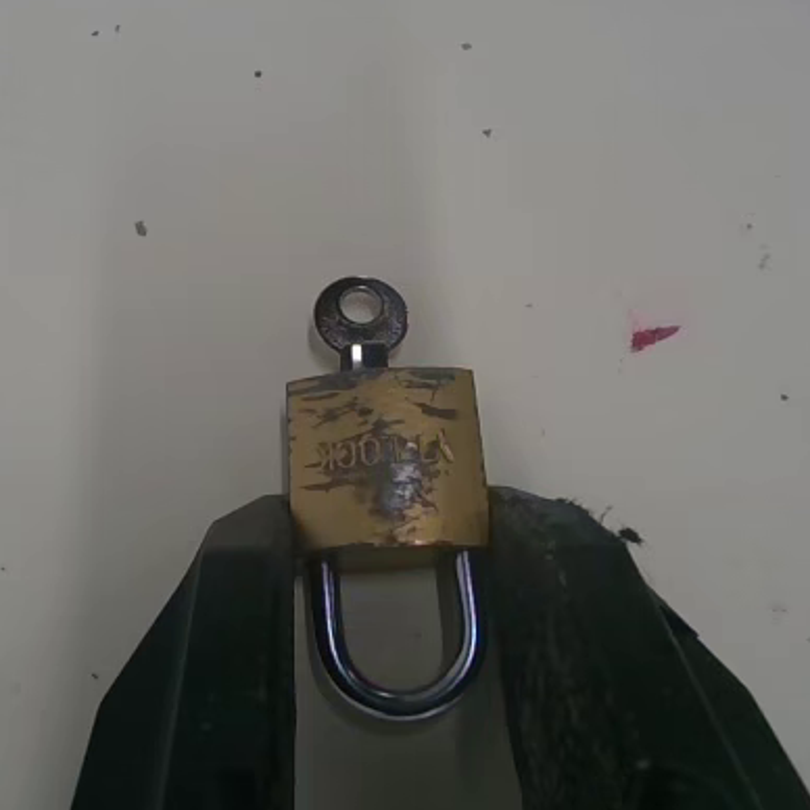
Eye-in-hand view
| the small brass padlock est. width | 22 millimeters |
